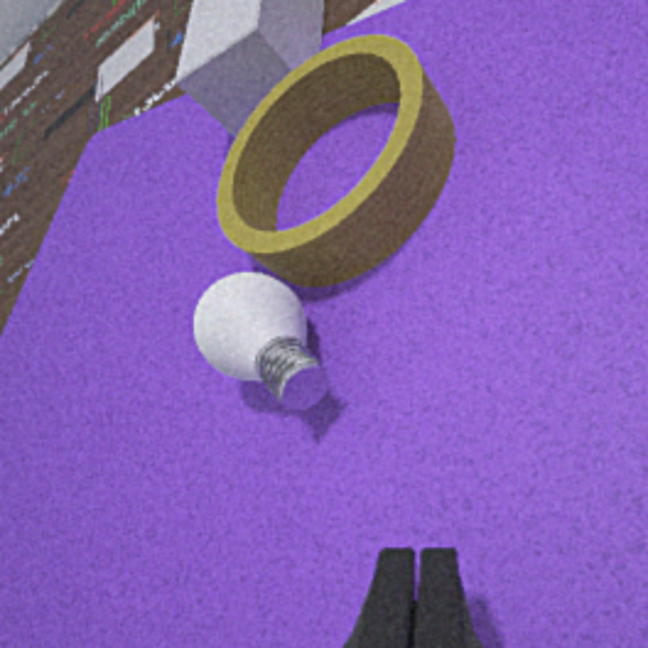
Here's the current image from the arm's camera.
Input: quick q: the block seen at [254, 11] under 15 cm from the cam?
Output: no
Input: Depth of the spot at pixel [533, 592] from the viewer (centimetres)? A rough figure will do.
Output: 11 cm or so.
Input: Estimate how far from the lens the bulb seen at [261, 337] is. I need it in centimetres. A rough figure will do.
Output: Roughly 17 cm.
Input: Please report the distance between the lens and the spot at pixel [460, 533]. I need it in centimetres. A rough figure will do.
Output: Roughly 13 cm.
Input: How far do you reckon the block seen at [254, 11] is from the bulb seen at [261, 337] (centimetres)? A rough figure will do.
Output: Estimated: 15 cm.
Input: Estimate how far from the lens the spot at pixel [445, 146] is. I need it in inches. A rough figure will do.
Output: About 7 in from the camera.
